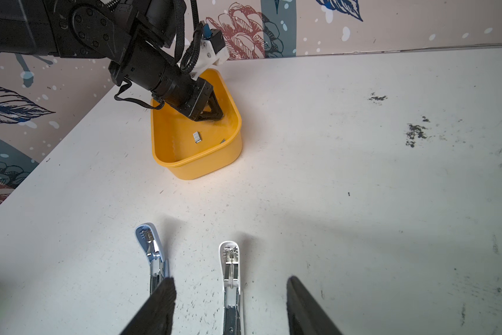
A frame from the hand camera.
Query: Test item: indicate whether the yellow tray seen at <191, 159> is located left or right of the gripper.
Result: Left, I think.
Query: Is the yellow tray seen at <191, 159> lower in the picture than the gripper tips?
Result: No.
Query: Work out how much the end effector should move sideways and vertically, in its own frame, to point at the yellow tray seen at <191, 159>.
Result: Go 5.8 cm left and 3.4 cm down.
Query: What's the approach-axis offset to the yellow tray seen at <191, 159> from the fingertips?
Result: Around 22.5 cm forward.
